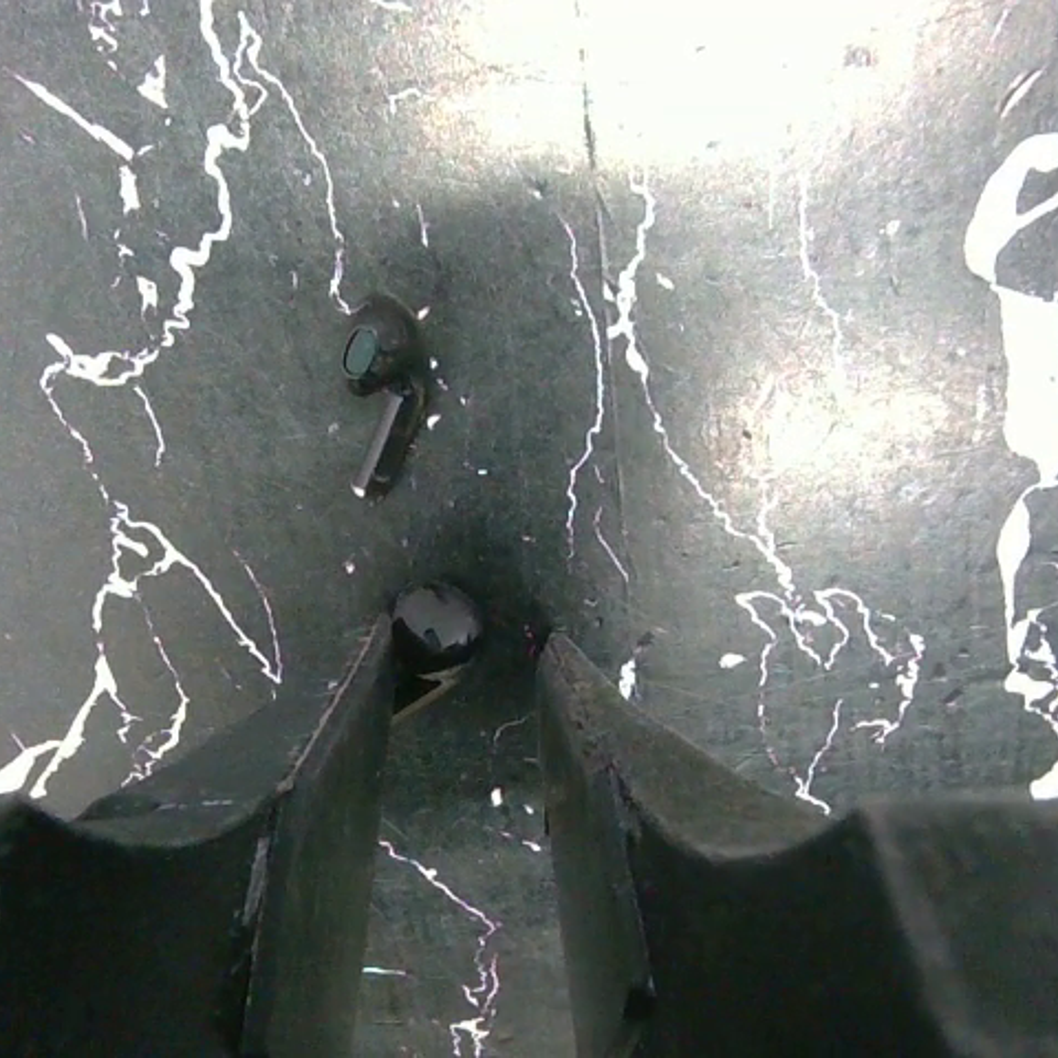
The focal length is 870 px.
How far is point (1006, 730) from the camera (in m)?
0.152
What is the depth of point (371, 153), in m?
0.125
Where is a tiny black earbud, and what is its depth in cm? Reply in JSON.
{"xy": [386, 362], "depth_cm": 12.2}
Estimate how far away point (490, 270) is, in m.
0.130
